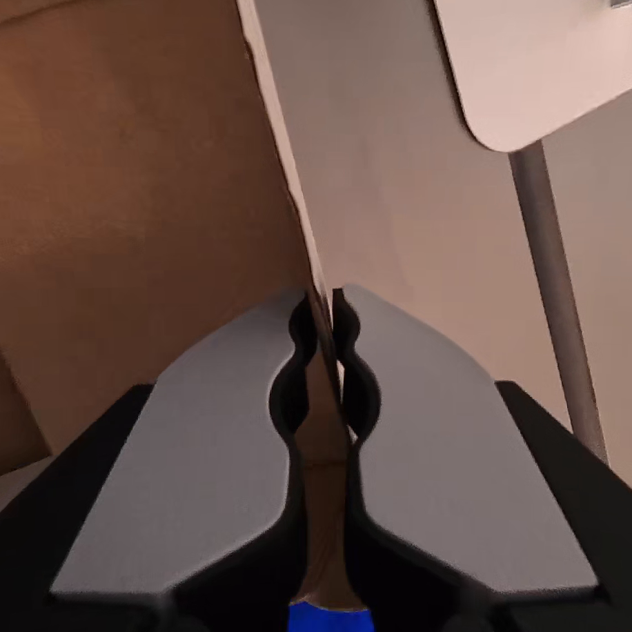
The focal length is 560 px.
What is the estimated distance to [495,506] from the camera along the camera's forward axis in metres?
0.073

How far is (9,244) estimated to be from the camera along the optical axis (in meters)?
0.163

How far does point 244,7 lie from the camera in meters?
0.113

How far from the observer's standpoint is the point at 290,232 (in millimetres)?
150

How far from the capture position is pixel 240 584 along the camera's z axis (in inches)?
2.69

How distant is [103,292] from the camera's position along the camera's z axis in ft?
0.545

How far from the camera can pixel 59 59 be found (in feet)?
0.459

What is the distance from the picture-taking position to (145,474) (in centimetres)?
8.0

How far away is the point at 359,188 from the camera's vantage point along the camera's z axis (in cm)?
26.7
